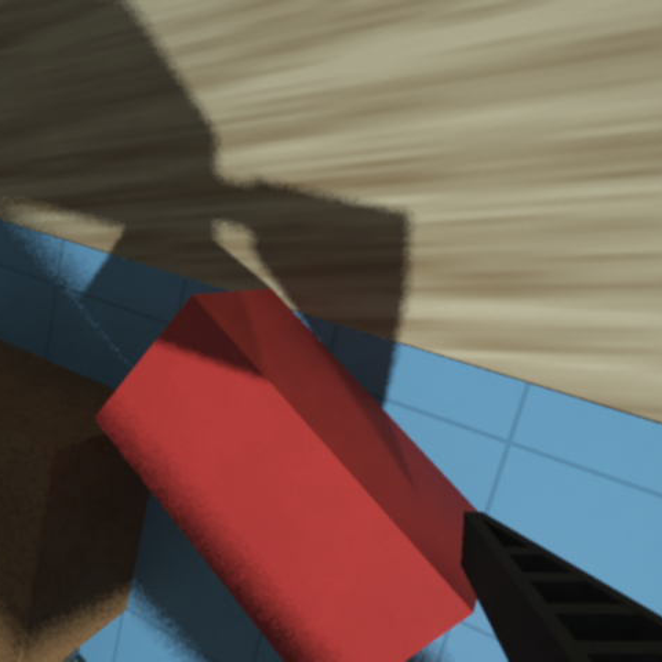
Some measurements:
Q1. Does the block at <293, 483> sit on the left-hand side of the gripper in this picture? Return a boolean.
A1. False

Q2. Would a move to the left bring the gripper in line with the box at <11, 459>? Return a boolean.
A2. True

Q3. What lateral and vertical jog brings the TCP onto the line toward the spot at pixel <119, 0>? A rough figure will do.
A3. 5 cm to the left, 15 cm up

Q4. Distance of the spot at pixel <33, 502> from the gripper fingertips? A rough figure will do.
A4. 7 cm

